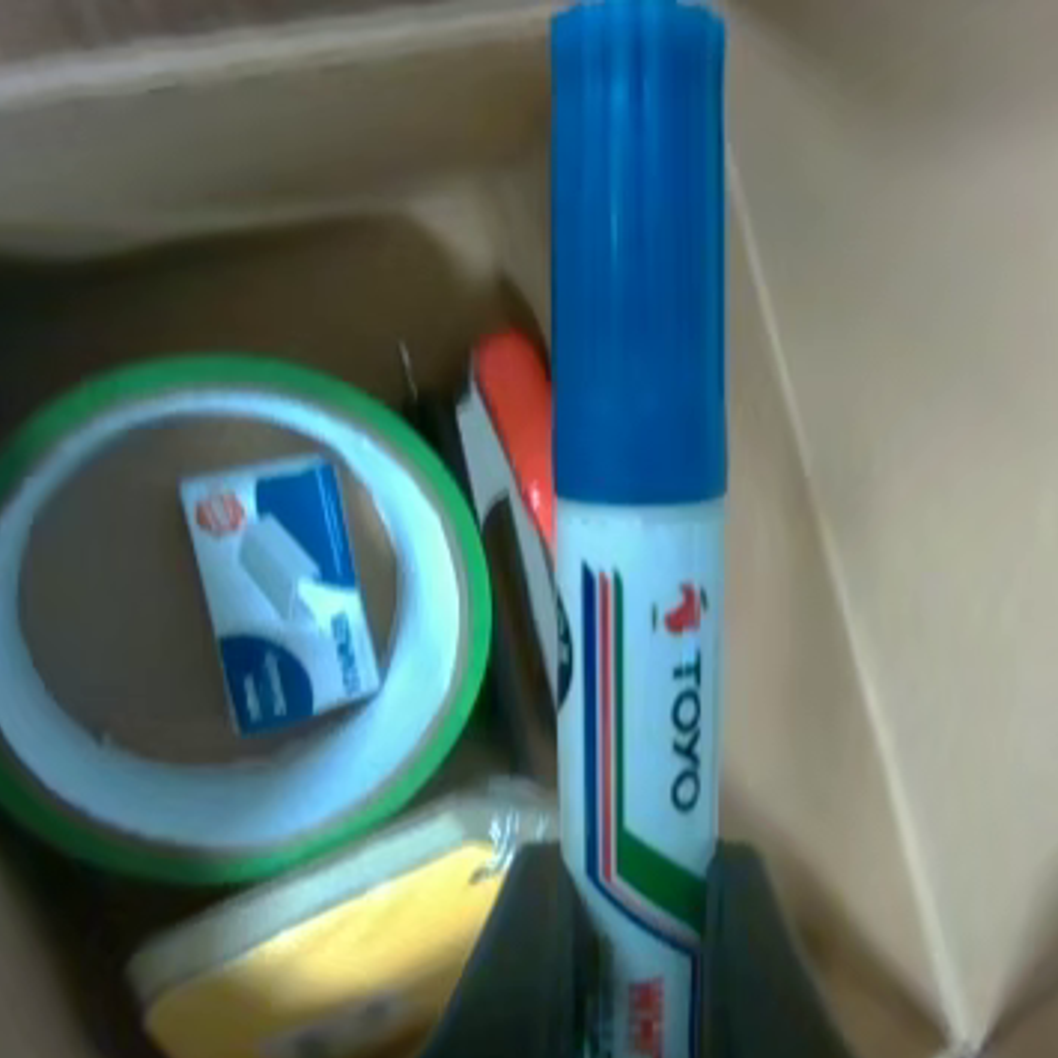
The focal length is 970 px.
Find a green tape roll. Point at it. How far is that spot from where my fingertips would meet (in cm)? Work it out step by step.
Where the fingertips would meet: pixel (641, 888), depth ≈ 9.5 cm
Green tape roll: pixel (180, 824), depth ≈ 17.2 cm
Ahead = object depth − fingertip depth = 17.2 − 9.5 = 7.7 cm
Right of the fingertips ≈ -8.3 cm
Down from the fingertips ≈ 1.7 cm
Distance = √(ahead² + right² + down²) = √(7.7² + (-8.3)² + 1.7²) = 11.4 cm
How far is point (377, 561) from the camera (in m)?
0.217
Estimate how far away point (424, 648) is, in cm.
19.9
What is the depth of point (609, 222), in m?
0.076
